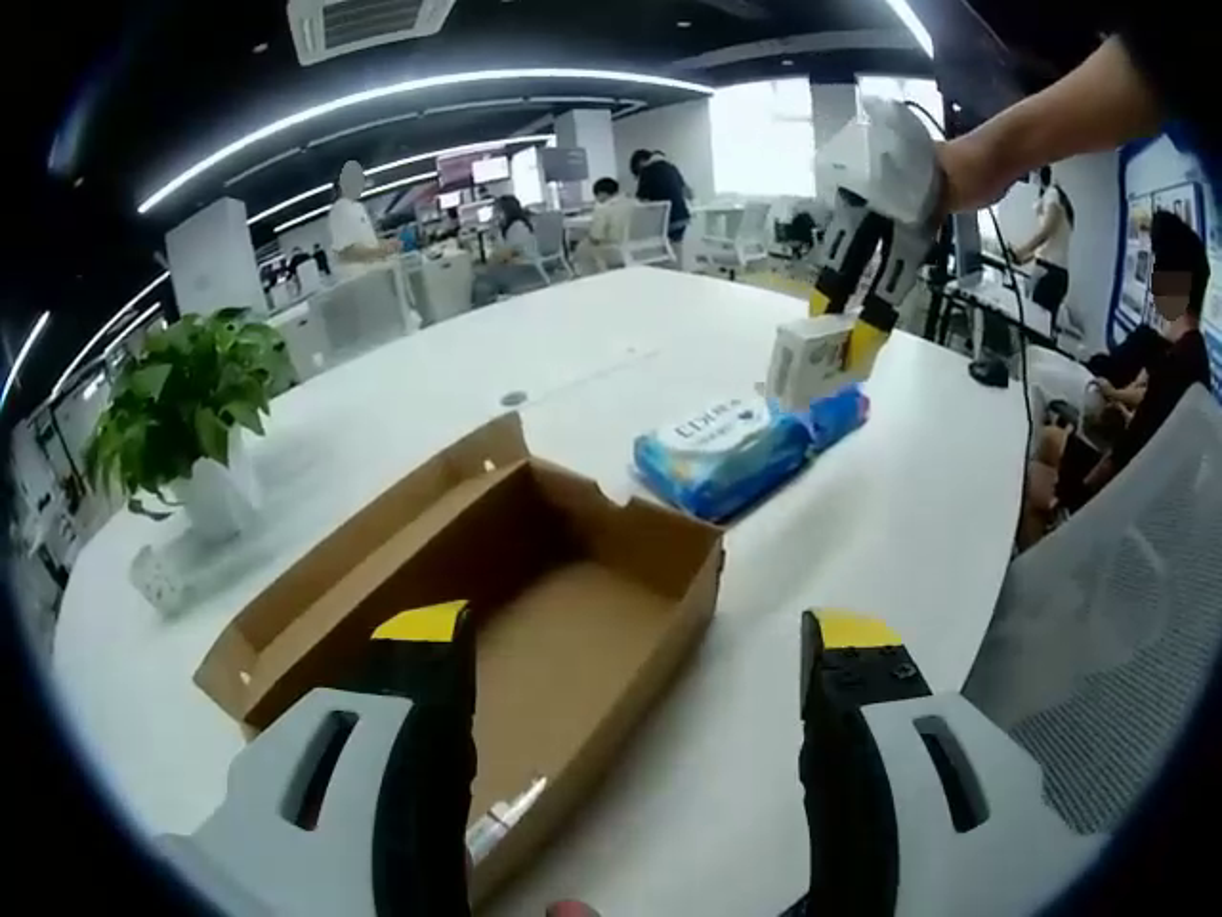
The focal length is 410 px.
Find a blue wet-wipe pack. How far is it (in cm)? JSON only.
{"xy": [711, 463], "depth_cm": 31.7}
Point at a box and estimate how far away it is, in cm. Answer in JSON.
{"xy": [592, 593], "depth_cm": 29.0}
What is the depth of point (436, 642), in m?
0.083
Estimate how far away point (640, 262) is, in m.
3.115
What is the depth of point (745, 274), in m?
3.618
